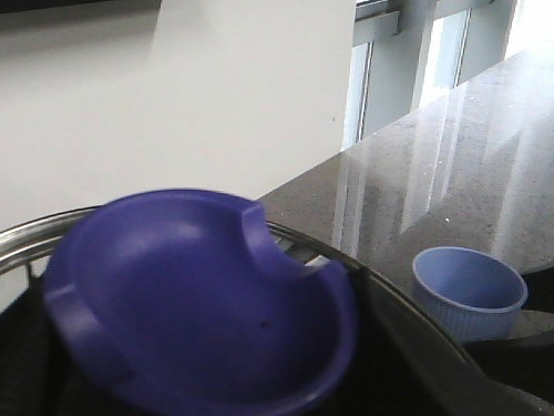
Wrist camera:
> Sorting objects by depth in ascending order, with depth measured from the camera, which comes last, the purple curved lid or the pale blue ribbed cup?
the pale blue ribbed cup
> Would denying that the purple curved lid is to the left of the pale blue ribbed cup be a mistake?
yes
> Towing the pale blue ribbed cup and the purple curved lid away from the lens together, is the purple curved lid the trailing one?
yes
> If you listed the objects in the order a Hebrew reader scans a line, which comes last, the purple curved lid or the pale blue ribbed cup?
the purple curved lid
